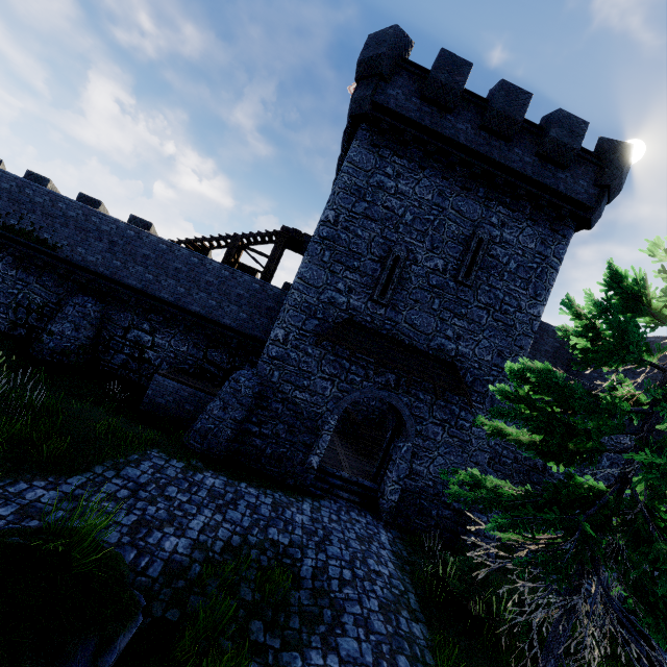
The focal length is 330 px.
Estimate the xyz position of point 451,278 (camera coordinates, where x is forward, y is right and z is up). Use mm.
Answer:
(13250, 4700, 2174)

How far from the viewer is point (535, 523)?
473 centimetres

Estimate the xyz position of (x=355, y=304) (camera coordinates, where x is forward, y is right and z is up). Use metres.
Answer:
(12.85, 0.86, 1.10)

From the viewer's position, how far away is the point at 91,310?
1470cm

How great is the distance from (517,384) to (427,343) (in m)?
7.07

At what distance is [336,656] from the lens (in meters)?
5.76

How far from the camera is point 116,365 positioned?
605 inches

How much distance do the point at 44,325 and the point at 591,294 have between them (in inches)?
779

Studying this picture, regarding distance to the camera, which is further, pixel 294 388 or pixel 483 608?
pixel 294 388

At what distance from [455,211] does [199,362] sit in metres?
13.1

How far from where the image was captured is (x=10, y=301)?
14977 mm

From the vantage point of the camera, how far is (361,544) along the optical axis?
9727mm

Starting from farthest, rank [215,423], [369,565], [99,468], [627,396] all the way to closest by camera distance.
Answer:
[215,423] → [369,565] → [99,468] → [627,396]

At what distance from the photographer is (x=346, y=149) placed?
13.9 metres

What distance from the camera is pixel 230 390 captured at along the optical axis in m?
12.0

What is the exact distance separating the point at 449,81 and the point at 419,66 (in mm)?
1452

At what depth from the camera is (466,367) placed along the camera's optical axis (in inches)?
521

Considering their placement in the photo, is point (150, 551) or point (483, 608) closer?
point (150, 551)

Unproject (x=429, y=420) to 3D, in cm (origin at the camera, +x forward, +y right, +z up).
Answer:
(1305, 377, -340)

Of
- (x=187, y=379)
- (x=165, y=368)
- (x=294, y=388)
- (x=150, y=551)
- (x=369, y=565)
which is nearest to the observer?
(x=150, y=551)

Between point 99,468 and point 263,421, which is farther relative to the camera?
point 263,421

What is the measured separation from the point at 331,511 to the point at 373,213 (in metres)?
10.9

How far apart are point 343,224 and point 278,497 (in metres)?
9.85
